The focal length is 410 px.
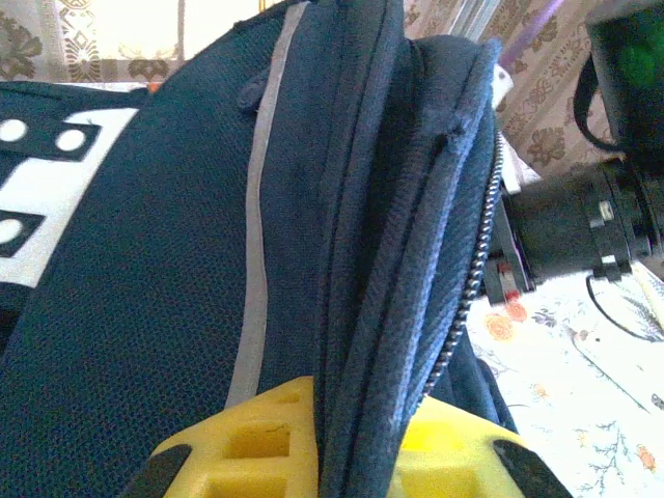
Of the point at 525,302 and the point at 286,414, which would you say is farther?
the point at 525,302

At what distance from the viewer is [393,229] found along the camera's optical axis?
68mm

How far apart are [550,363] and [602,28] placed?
1.068 ft

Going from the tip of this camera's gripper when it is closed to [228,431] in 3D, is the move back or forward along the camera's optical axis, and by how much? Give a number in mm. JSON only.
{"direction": "back", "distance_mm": 25}

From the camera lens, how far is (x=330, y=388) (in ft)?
0.22

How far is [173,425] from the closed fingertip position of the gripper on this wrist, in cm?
7.4

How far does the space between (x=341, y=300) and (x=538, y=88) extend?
77.7 cm

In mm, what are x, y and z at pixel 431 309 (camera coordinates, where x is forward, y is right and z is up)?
(62, 15, -9)

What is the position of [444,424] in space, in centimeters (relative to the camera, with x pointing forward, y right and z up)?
(6.9, 1.9, -3.0)

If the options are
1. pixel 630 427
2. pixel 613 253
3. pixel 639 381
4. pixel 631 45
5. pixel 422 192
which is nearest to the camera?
pixel 422 192

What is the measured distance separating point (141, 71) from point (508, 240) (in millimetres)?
488

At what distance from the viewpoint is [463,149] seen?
0.07 metres

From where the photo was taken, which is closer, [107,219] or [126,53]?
[107,219]

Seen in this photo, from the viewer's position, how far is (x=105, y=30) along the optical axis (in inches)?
17.26

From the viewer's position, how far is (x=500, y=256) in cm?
20.1

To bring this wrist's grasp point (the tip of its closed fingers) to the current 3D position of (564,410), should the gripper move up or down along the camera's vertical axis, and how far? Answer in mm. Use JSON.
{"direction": "down", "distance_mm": 111}

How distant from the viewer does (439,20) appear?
2.372ft

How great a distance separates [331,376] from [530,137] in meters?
0.79

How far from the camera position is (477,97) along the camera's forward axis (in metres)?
0.07

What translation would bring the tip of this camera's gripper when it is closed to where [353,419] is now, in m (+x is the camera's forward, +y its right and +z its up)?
(-0.036, 0.001, 0.010)

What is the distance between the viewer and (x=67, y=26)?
417 millimetres

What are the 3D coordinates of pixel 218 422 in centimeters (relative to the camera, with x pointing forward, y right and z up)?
(7.1, -2.1, -3.0)

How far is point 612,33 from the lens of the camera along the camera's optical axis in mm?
158

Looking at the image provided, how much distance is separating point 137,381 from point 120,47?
1.498ft

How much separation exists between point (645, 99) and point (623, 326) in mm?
405

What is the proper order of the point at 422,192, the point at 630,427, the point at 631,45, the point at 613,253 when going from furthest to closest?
the point at 630,427, the point at 613,253, the point at 631,45, the point at 422,192

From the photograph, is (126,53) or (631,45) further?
(126,53)
